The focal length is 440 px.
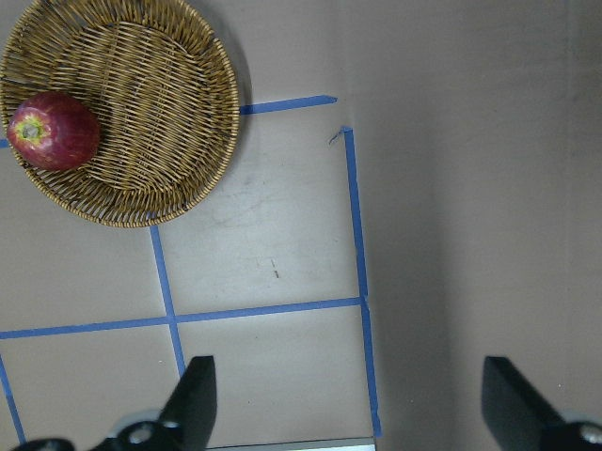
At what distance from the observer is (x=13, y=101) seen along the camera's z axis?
45.7 cm

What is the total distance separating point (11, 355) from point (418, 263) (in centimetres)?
52.5

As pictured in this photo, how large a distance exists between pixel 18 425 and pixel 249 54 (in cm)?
56.8

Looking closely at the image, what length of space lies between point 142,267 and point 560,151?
0.494 metres

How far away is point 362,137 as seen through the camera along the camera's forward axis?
0.483m

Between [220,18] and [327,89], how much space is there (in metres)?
0.133

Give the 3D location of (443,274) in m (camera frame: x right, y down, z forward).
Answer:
(0.159, 0.059, 0.518)

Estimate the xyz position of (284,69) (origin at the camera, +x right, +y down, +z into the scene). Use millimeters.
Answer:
(-26, -166, 468)

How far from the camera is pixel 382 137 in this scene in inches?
19.00

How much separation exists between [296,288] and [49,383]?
34.9cm

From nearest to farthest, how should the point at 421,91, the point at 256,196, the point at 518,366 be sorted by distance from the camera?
the point at 421,91, the point at 256,196, the point at 518,366

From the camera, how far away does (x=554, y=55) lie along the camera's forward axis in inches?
18.00

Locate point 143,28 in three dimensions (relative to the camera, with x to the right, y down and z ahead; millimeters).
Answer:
(-172, -205, 458)

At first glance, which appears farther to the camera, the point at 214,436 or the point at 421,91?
the point at 214,436

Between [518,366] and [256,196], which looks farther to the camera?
[518,366]

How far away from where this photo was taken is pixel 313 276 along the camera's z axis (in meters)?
0.523

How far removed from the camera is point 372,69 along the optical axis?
466 millimetres

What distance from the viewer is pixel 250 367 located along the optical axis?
55.4 cm

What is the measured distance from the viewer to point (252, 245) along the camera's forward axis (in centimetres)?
51.6

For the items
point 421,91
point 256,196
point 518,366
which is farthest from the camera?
point 518,366

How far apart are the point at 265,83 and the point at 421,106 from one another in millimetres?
170

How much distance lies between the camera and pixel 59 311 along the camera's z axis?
543 mm

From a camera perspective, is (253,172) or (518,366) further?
(518,366)
